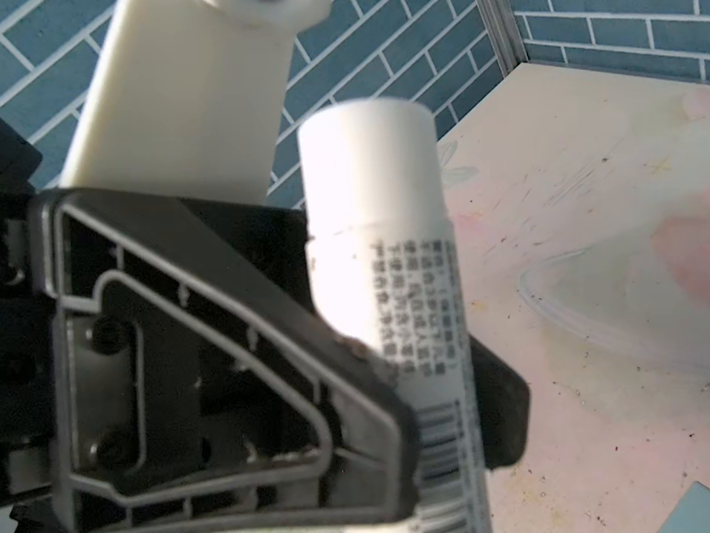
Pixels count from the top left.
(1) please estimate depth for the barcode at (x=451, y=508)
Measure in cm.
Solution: 7.5cm
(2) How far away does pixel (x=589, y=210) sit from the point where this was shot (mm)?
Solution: 489mm
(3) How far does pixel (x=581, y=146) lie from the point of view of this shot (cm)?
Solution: 56.0cm
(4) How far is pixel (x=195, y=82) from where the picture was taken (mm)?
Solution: 130mm
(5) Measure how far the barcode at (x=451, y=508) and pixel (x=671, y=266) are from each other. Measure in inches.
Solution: 16.1in
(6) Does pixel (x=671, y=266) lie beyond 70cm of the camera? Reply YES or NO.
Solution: NO
